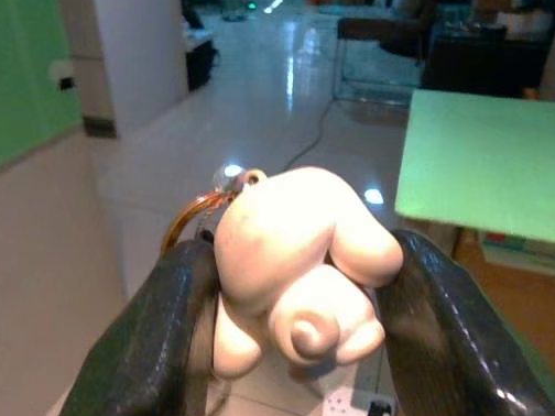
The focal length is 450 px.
Query: distance from camera to the spot at pixel (552, 70) in m?
Result: 0.986 meters.
Query: I need to know if the keys at pixel (291, 269) is closer than 0.056 meters to the camera. Write 1 for yes and 0 for no.
Result: 0
Query: Is the spot at pixel (528, 209) at less than 0.8 meters from the camera? Write 1 for yes and 0 for no.
Result: 1
Query: Tell me how far into the scene the spot at pixel (491, 182) sits, measured from the camera. (Unit: m)
Result: 0.534 meters.
Query: Give me the range from the camera to the spot at pixel (58, 111). (Unit: m)
Result: 0.643 meters.
Query: What's the depth to the spot at pixel (229, 309) in m?
Result: 0.088 meters.
Query: Is the spot at pixel (365, 223) at a shallower depth than the spot at pixel (480, 35)? Write 1 for yes and 0 for no.
Result: 1
